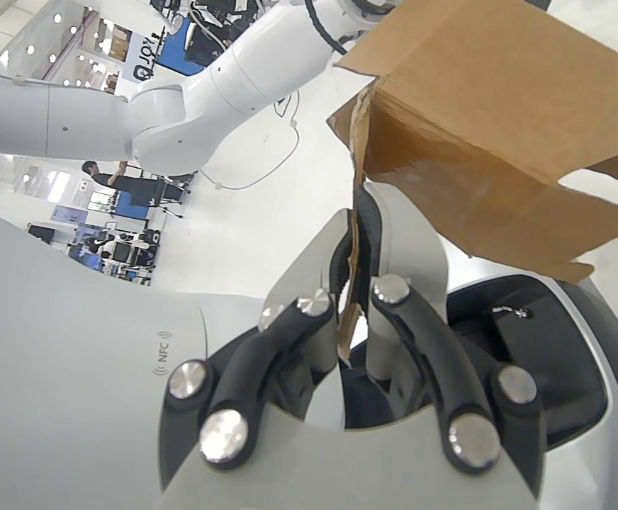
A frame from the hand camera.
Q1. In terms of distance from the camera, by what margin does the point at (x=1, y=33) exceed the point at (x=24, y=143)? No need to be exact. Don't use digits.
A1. one hundred sixty-three inches

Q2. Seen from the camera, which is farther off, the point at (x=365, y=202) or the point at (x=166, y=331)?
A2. the point at (x=166, y=331)

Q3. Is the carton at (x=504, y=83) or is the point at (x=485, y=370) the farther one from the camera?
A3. the carton at (x=504, y=83)

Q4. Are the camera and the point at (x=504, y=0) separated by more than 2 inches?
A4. yes

